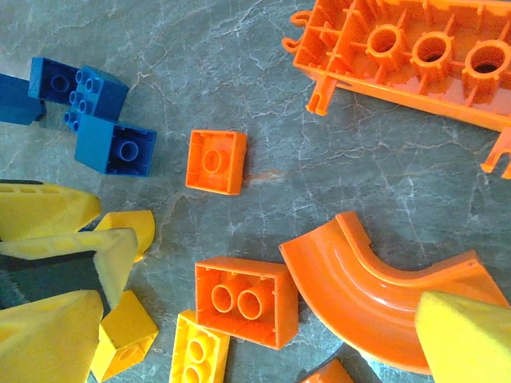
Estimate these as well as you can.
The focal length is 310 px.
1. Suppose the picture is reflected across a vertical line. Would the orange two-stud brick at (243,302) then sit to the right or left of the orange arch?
Right.
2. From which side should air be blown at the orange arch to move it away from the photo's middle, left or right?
Left.
